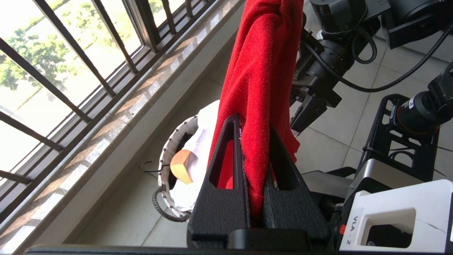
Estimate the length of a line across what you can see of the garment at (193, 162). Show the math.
True size ~ 38.0 cm
Opposite edges: (178, 210), (212, 102)
Size in pixels = sqrt((212 - 178)**2 + (210 - 102)**2) = 113 px
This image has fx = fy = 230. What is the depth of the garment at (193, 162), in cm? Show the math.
Depth = focal length * true size / size in pixels = 230 * 38.0 / 113 = 77.3 cm
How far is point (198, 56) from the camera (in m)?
1.157
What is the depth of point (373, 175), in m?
0.536
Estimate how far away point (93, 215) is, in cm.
99.5
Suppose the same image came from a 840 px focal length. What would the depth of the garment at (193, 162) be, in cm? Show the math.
Depth = focal length * true size / size in pixels = 840 * 38.0 / 113 = 282.5 cm
